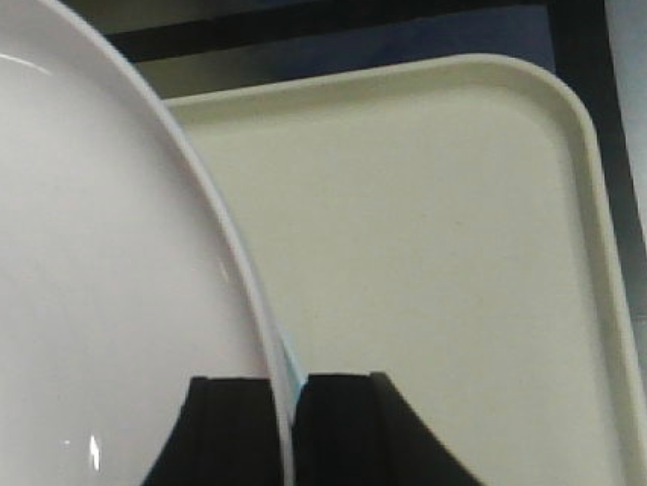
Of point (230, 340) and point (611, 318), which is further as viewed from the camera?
point (611, 318)

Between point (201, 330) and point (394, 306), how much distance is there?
87mm

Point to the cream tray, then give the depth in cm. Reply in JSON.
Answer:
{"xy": [441, 243], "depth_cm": 22.4}

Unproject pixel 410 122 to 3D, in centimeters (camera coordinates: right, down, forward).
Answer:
(2.8, -3.9, 24.3)

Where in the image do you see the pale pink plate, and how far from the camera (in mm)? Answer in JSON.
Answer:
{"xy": [2, 321], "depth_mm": 162}

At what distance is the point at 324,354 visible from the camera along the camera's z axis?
217 mm

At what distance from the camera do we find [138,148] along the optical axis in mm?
146

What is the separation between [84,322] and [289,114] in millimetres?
121

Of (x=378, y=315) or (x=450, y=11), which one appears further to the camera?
(x=450, y=11)

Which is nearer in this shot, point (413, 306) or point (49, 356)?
point (49, 356)

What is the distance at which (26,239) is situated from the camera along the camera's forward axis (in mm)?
161

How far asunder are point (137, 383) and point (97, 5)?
20.8cm

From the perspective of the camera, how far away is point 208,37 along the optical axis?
285 millimetres

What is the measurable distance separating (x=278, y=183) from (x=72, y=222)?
0.316ft

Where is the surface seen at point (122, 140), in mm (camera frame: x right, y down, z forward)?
(-41, -21, 151)

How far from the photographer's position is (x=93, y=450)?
155mm

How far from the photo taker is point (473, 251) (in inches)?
8.71

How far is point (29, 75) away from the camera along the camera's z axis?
0.157 metres

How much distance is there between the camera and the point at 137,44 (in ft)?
0.959
